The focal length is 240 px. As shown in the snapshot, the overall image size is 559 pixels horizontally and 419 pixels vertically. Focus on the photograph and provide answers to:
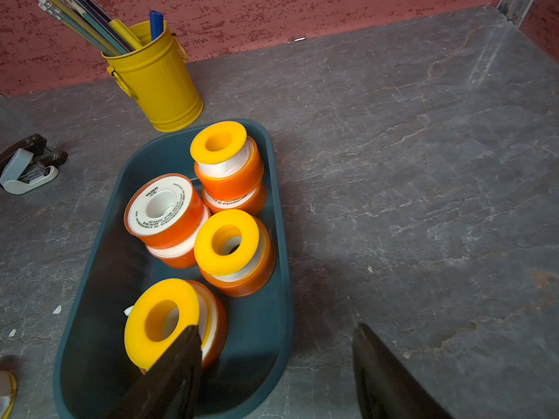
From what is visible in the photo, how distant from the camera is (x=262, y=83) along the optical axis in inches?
15.96

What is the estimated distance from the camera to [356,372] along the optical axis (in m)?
0.10

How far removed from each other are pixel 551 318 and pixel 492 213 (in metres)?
0.09

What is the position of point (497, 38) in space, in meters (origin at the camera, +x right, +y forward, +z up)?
(0.327, 0.357, 0.239)

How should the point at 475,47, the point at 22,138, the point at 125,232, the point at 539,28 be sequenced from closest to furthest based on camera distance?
the point at 125,232 → the point at 475,47 → the point at 539,28 → the point at 22,138

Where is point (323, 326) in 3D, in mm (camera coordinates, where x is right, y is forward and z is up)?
(37, 200, -91)

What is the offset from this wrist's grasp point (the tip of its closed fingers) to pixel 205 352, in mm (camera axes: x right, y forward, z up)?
(-54, 81, -51)

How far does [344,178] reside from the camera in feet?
0.90

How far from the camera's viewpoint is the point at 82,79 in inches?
22.45

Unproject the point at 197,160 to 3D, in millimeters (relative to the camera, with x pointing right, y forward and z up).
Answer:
(-78, 221, 44)

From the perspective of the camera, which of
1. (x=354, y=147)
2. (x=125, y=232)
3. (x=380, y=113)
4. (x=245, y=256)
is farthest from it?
(x=380, y=113)

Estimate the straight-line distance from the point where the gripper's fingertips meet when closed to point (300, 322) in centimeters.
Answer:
11.7

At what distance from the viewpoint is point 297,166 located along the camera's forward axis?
11.66 inches

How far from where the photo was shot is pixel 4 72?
56.0cm

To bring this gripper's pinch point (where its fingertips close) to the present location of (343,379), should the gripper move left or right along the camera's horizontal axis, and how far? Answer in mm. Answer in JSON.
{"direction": "right", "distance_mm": 50}

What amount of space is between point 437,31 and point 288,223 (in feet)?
1.35

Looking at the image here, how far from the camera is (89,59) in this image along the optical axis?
0.53 metres

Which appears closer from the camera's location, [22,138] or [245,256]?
[245,256]

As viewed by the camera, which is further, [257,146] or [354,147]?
[354,147]

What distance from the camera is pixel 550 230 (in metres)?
0.21

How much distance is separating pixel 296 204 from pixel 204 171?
10.4 cm

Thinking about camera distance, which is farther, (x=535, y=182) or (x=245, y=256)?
(x=535, y=182)

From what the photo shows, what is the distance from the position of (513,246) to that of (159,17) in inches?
17.42

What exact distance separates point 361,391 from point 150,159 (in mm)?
278

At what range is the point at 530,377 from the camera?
0.543 feet

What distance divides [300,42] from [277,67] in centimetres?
8.6

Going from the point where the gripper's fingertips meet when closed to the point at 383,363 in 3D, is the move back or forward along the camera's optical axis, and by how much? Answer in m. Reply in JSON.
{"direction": "back", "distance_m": 0.022}
